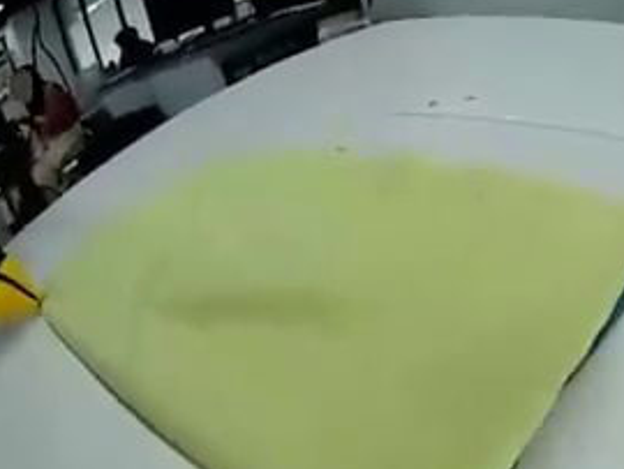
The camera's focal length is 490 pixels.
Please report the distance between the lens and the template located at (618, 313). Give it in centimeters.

16.7 centimetres.

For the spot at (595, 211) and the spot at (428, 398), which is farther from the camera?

The spot at (595, 211).

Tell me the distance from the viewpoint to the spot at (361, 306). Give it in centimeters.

20.7 centimetres.

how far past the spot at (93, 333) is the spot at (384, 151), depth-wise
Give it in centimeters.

9.1 centimetres.

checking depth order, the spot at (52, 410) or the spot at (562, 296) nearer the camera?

The spot at (562, 296).

